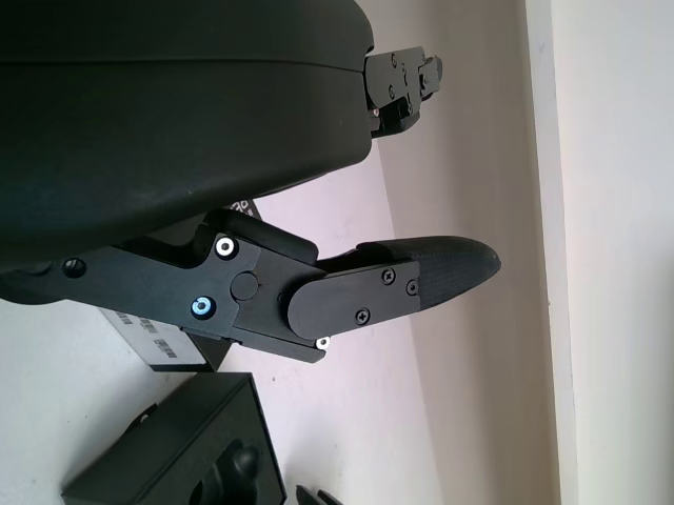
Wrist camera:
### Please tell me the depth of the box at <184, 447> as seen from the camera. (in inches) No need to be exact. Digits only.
6

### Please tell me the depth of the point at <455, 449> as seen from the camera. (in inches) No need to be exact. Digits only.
27

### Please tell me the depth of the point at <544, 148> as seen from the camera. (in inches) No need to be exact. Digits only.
19

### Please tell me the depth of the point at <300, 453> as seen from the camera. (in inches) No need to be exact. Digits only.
12

